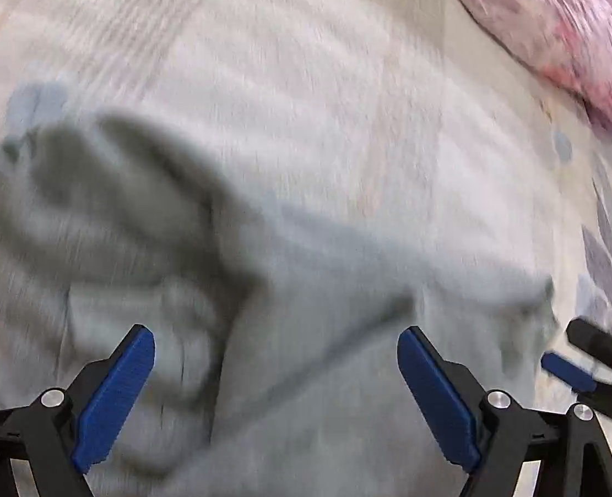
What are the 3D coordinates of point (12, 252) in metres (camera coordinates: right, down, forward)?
(-0.156, 0.004, 0.132)

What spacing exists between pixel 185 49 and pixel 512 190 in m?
0.324

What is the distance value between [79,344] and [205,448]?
0.308 ft

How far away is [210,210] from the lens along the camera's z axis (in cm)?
17.4

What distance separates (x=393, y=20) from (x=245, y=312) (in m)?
0.276

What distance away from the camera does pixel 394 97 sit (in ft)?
0.801

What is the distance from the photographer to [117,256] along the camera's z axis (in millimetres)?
159

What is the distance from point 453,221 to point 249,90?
0.609 feet

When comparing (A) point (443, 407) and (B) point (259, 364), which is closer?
(A) point (443, 407)

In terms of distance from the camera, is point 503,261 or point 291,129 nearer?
point 291,129

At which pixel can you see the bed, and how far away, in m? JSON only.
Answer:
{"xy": [221, 20], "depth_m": 0.192}

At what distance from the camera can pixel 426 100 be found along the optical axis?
258mm

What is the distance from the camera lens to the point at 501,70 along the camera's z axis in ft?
1.041

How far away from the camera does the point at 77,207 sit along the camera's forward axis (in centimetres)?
14.8

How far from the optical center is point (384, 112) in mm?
239

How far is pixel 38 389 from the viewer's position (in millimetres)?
134

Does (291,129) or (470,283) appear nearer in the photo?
(291,129)

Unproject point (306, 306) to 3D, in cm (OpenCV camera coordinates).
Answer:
(0.0, 3.2, 18.6)

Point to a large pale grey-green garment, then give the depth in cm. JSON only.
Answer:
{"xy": [287, 302], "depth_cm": 18.1}
